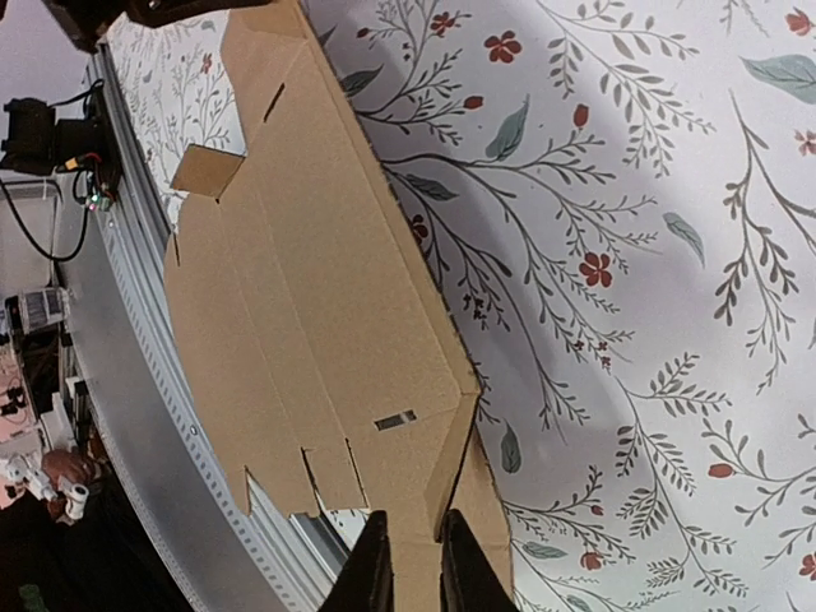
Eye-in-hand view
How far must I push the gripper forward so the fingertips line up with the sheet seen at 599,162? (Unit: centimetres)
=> Around 10.0 centimetres
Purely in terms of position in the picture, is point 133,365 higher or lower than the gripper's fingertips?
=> Higher
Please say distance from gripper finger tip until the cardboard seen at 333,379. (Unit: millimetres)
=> Around 145 millimetres
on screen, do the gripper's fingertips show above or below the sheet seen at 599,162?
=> Below
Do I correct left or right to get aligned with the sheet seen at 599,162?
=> Right
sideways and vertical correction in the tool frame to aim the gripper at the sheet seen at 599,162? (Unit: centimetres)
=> 7.4 centimetres to the right and 7.3 centimetres up
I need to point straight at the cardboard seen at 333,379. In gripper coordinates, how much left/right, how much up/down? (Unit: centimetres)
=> 4.2 centimetres to the left and 4.7 centimetres down
